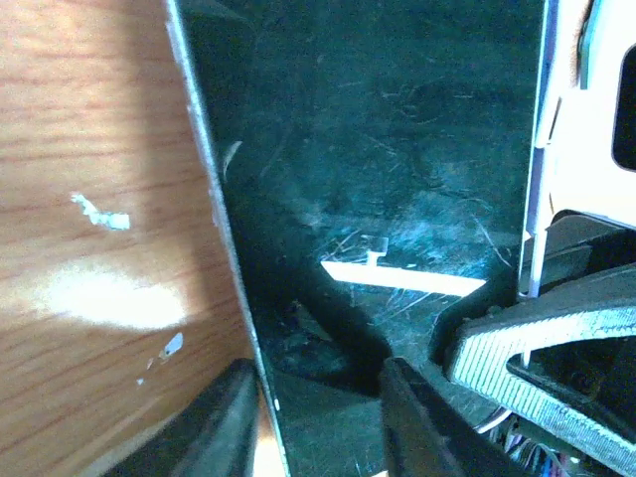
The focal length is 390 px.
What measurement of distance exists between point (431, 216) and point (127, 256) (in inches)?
2.50

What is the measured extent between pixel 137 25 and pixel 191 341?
0.062m

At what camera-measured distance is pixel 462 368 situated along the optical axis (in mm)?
98

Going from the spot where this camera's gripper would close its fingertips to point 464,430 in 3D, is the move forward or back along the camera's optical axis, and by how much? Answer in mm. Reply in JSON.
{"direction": "back", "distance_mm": 36}

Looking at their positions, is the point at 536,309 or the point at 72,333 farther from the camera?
the point at 536,309

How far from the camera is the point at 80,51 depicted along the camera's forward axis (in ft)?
0.193

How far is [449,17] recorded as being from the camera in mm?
73

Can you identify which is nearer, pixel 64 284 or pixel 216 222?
pixel 64 284

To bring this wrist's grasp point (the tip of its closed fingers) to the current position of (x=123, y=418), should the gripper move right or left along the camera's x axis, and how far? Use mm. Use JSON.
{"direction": "left", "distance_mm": 39}

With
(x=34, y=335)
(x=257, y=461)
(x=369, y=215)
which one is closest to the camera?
(x=34, y=335)

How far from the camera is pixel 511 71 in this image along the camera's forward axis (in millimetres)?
79

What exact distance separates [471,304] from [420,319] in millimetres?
14

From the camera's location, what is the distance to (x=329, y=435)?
0.105m

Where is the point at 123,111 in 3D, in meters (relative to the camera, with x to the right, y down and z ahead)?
(-0.032, -0.022, 0.065)

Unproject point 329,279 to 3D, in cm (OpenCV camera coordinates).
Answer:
(0.3, 0.9, 8.8)

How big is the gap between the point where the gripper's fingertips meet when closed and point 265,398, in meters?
0.015

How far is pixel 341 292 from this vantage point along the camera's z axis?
0.090 m

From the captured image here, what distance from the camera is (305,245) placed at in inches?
3.29

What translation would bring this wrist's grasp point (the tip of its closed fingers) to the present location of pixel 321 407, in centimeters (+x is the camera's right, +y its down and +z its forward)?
(0.0, 0.9, 0.6)

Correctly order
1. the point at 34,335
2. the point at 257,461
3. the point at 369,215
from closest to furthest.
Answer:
the point at 34,335 → the point at 369,215 → the point at 257,461

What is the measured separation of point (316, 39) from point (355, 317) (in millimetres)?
60

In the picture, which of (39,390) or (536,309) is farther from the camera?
(536,309)

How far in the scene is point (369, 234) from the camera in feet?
0.281

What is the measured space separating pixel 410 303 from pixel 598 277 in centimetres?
5.4

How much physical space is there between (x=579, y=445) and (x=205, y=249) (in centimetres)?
11.3

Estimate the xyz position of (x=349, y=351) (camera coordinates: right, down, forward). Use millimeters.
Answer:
(9, 28, 96)

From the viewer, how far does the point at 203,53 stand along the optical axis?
0.066 metres
